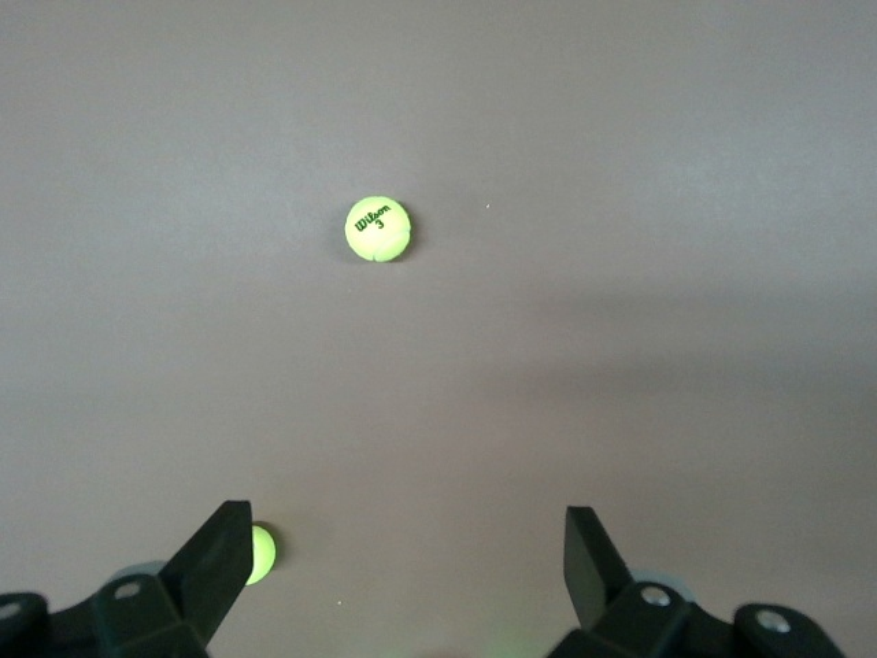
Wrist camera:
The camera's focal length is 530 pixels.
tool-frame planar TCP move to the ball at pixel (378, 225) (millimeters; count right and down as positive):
-55, -140
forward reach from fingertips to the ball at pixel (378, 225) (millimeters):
389
